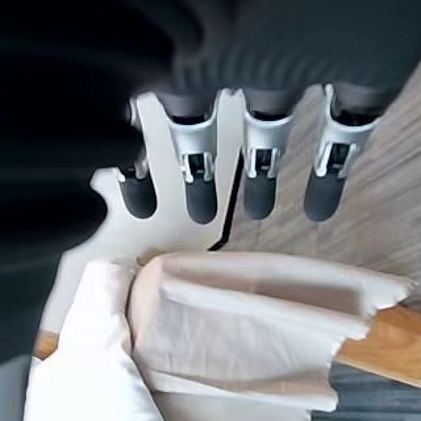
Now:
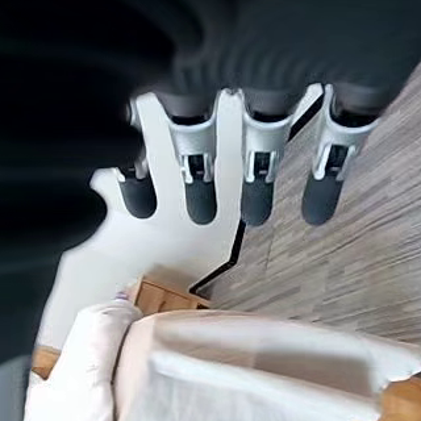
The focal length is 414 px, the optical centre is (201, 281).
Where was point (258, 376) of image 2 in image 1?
[259, 300]
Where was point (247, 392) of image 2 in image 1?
[251, 314]
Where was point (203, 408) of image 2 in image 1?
[211, 328]
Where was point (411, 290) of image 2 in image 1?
[395, 239]
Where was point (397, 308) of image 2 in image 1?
[383, 258]
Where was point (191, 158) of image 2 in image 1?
on the gripper
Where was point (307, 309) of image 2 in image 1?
hidden
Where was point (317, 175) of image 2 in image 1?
on the gripper
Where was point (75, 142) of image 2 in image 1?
on the gripper
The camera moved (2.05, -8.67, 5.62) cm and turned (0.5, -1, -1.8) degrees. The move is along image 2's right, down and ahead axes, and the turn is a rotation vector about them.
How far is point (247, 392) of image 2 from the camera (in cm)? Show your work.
In image 1: (251, 314)
Lens distortion: small
With the camera's turn undone = (251, 314) rotated by (-0.5, 1, 1.8) degrees = (257, 319)
Disparity in y = 319 - 392 = -73 px
Pixels from centre = 319 - 281 = 38 px
Depth = (focal length · move down - pixels from centre · move ahead) / disparity = (414 · (-8.67) - 38 · 5.62) / (-73) = (-3589.38 - 213.56) / (-73) = -3802.94 / (-73) = 52.1 cm
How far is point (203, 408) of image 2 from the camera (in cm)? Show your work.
In image 1: (211, 328)
Lens distortion: small
With the camera's turn undone = (211, 328) rotated by (-0.5, 1, 1.8) degrees = (217, 332)
Disparity in y = 332 - 408 = -76 px
Pixels from centre = 332 - 281 = 51 px
Depth = (focal length · move down - pixels from centre · move ahead) / disparity = (414 · (-8.67) - 51 · 5.62) / (-76) = (-3589.38 - 286.62) / (-76) = -3876 / (-76) = 51.0 cm
